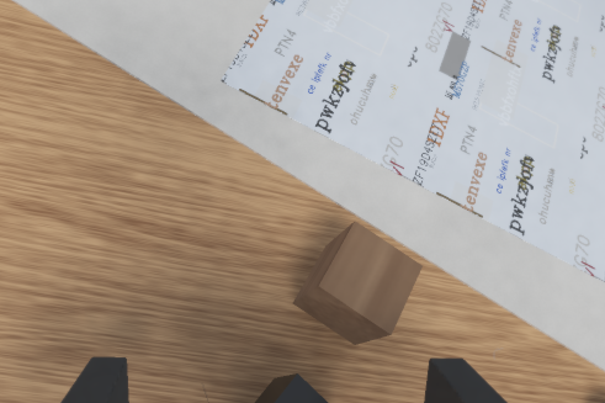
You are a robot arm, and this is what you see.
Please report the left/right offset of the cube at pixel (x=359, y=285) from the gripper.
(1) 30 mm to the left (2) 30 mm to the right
2

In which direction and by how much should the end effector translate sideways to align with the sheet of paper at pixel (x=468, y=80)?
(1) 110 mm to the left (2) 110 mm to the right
2

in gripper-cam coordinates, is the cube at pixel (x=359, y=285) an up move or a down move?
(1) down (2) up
2

